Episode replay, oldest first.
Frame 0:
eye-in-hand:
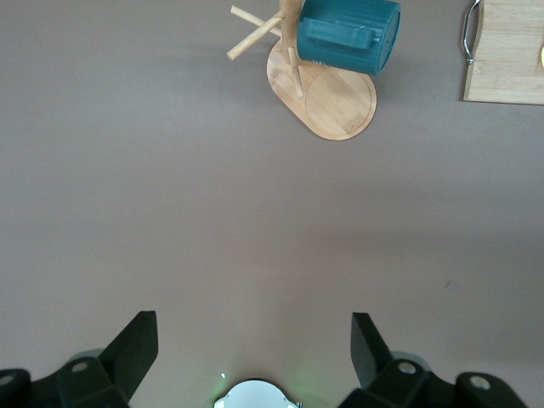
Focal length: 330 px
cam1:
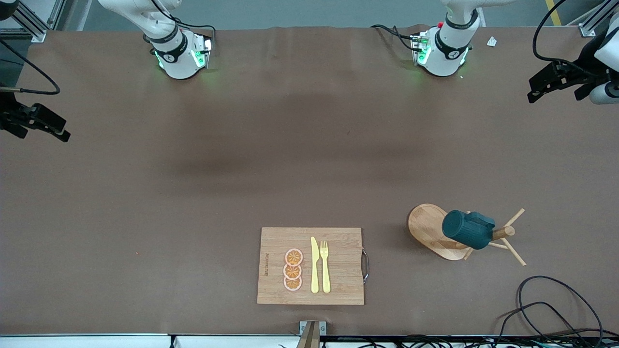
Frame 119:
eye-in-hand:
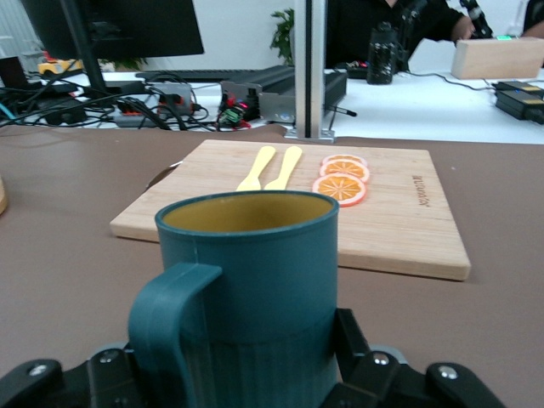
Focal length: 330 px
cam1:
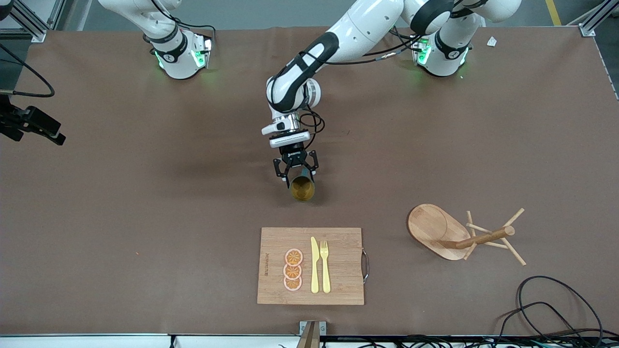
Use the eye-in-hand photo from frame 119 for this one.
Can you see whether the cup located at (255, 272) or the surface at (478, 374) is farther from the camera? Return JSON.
{"result": "surface at (478, 374)"}
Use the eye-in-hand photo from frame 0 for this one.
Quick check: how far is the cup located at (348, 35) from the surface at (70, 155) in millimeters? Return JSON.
{"result_mm": 568}
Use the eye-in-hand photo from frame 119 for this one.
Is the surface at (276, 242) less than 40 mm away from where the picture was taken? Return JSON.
{"result": false}
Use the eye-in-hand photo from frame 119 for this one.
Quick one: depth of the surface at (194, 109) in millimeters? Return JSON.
{"result_mm": 742}
